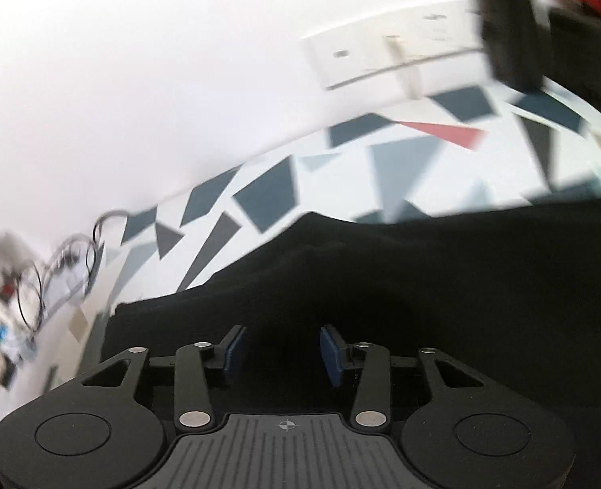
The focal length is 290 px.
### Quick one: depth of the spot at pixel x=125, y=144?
~46.9 cm

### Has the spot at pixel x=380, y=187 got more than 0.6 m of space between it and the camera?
no

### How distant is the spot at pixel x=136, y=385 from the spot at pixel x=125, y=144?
~54.6 cm

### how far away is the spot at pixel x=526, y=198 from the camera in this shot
~22.2 cm

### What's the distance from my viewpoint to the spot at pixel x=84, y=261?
~57.3 cm

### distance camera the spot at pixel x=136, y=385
~6.1 cm

